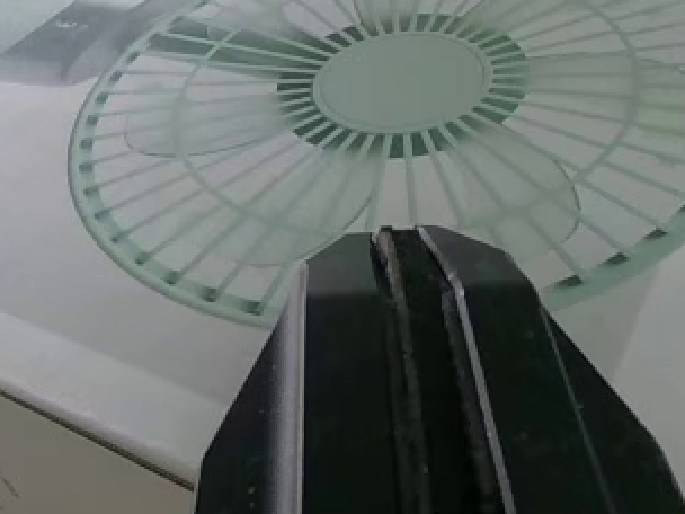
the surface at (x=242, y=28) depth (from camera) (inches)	6.5
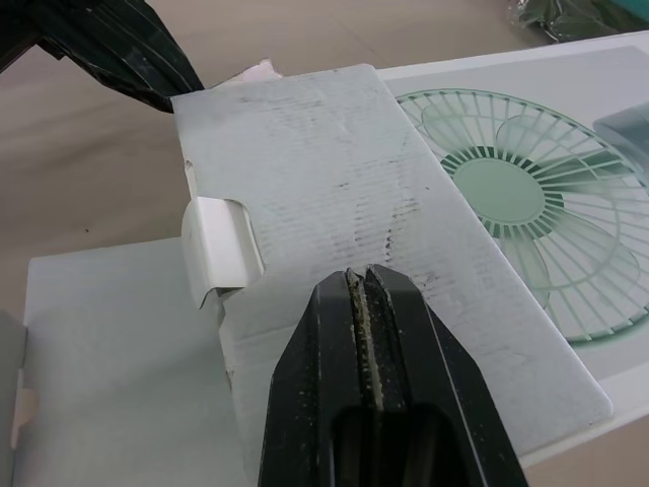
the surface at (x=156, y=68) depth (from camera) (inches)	6.2
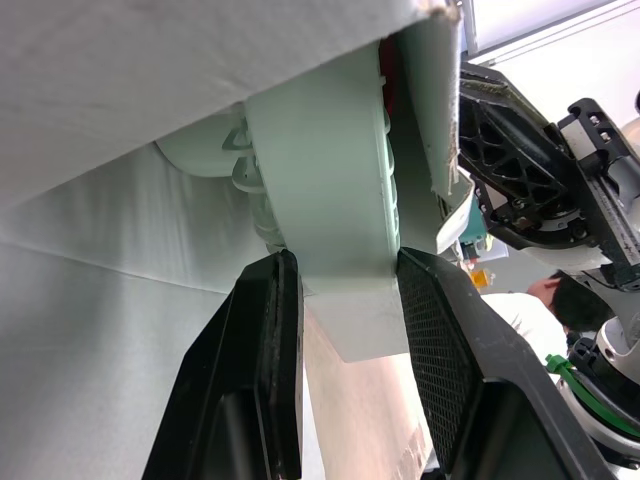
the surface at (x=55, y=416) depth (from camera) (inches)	3.2
